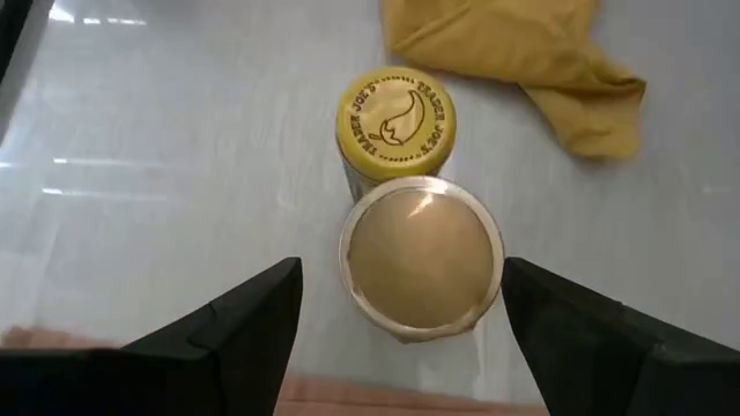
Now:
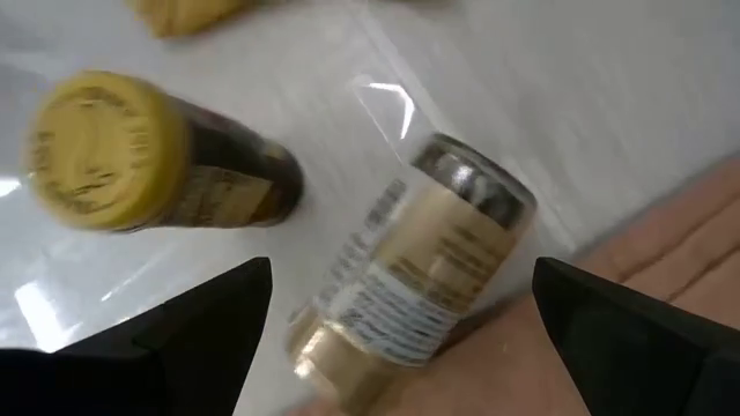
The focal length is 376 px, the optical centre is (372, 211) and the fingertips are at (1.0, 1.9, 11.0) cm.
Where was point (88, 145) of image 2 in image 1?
[397, 113]
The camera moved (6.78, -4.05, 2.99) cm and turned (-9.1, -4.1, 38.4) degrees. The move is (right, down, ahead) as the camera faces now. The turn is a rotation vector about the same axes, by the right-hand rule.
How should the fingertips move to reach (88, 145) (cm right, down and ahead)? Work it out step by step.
In image 1: (397, 113)
Lens distortion: small
With the camera's turn undone = (397, 113) rotated by (9.1, 4.1, -38.4) degrees = (334, 47)
Parallax in x = 334 − 88 = 246 px
Pixels from centre = 334 − 372 = -38 px
Depth = (focal length × move right − pixels from centre × move ahead) / parallax = (376 × 6.78 − (-38) × 2.99) / 246 = (2549.28 − (-113.62)) / 246 = 2662.9 / 246 = 10.8 cm
Right of the camera = (x − centre x) × depth / focal length = (88 − 372) × 10.8 / 376 = -8.2 cm
Down from the camera = (y − centre y) × depth / focal length = (145 − 211) × 10.8 / 376 = -1.9 cm
From the fingertips = (right, down, depth) − fingertips = (-8.2, -1.9, 10.8) − (1.0, 1.9, 11.0) = (-9.2, -3.8, -0.2) cm
Between the fingers? no
